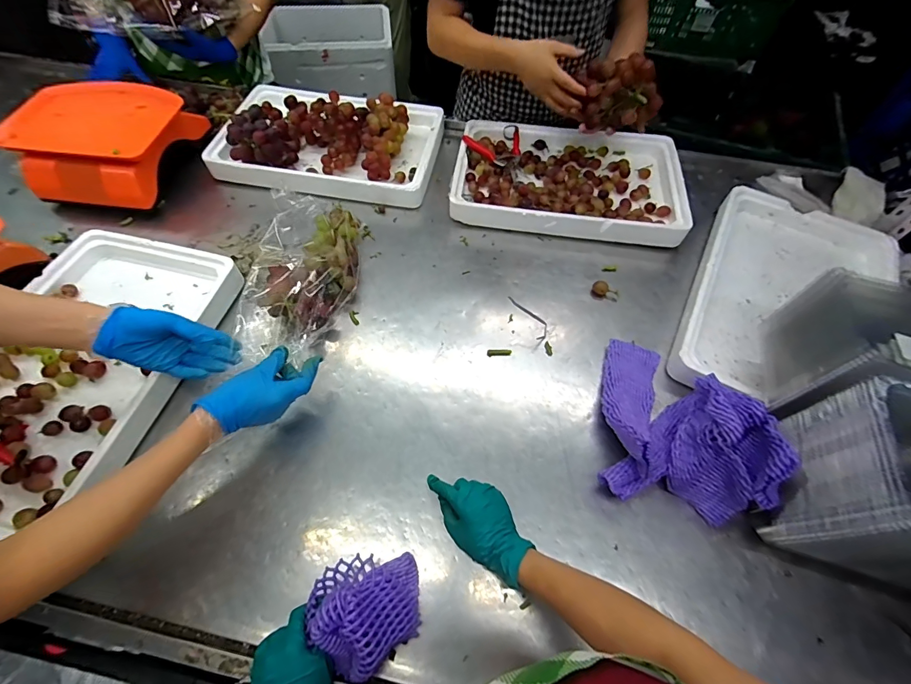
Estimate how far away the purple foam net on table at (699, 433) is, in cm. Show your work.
Opposite edges: (600, 387), (798, 467)
True size ≈ 29.0 cm
Size in pixels = sqrt((798 - 600)^2 + (467 - 387)^2) = 214 px
Focal length ≈ 400 px
Depth = focal length * true size / size in pixels = 400 * 29.0 / 214 = 54.2 cm
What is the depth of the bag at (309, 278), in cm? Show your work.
Opposite edges: (308, 196), (255, 363)
True size ≈ 30.0 cm
Size in pixels = sqrt((308 - 255)^2 + (363 - 196)^2) = 175 px
Depth = focal length * true size / size in pixels = 400 * 30.0 / 175 = 68.6 cm
